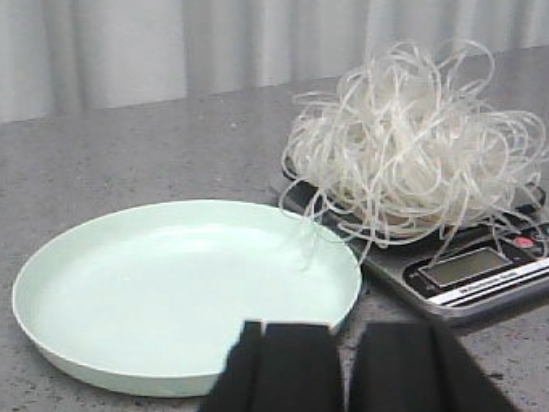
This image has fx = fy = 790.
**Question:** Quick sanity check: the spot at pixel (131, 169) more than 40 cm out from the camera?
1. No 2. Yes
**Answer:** 2. Yes

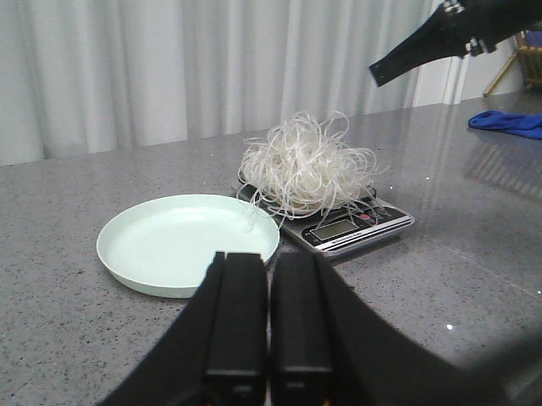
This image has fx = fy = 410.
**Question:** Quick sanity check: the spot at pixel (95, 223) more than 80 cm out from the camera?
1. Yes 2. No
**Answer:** 2. No

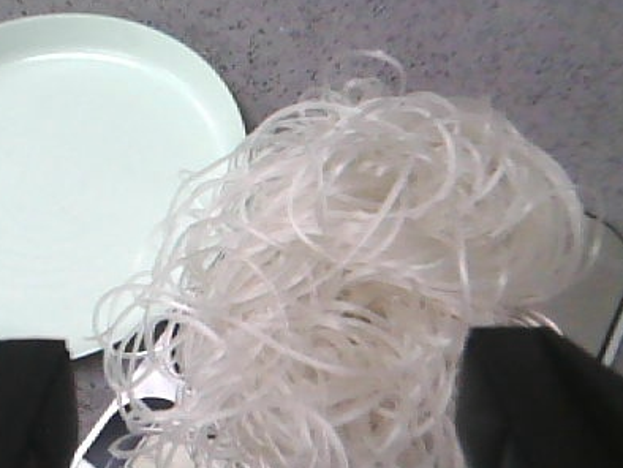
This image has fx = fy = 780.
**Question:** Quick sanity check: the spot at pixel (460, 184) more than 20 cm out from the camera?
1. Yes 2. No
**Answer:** 1. Yes

